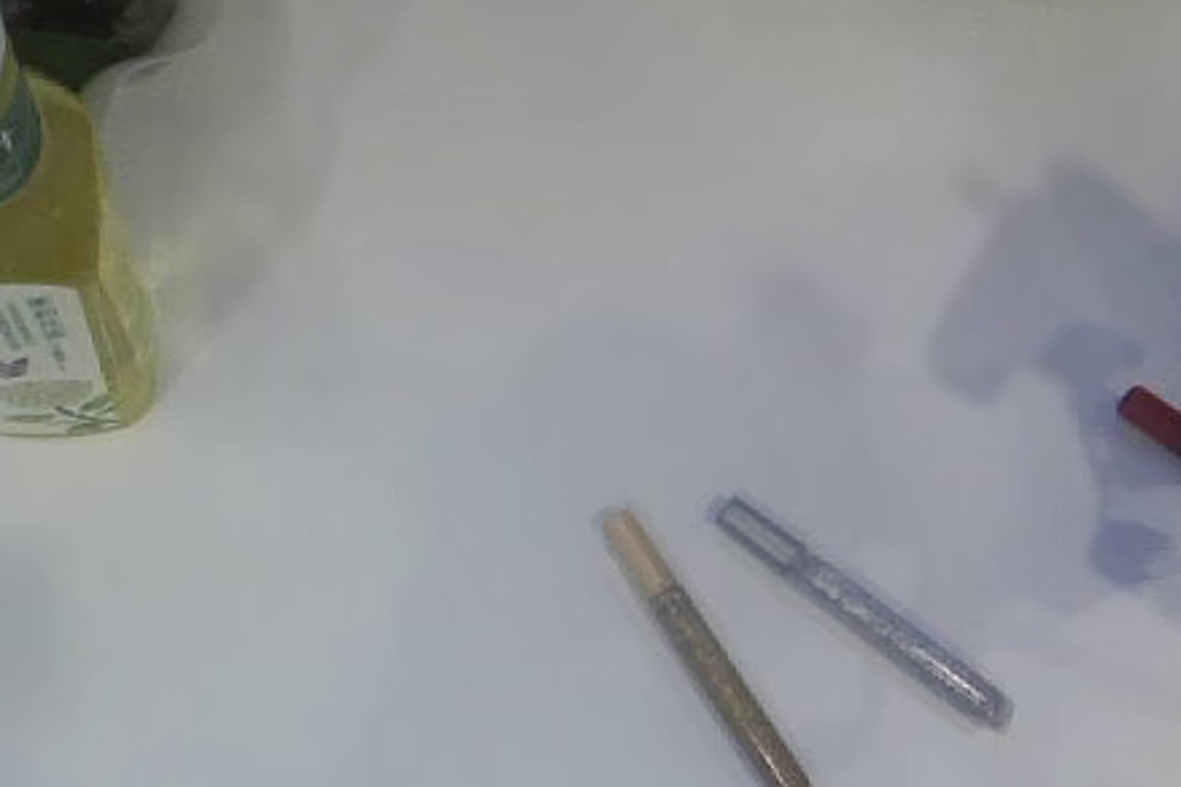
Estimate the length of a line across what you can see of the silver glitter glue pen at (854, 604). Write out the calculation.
Real size ≈ 13.0 cm
Endpoints: (720, 502), (1008, 721)
Size in the image = √((1008 - 720)² + (721 - 502)²) = 362 px
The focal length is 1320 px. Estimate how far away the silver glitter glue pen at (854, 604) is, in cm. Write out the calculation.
Depth = focal length · real size / size in the image = 1320 · 13.0 / 362 = 47.4 cm
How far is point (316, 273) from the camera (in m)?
0.48
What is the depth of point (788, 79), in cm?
52.7
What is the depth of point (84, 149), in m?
0.33
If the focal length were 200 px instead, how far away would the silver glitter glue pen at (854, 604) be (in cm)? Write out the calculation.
Depth = focal length · real size / size in the image = 200 · 13.0 / 362 = 7.2 cm
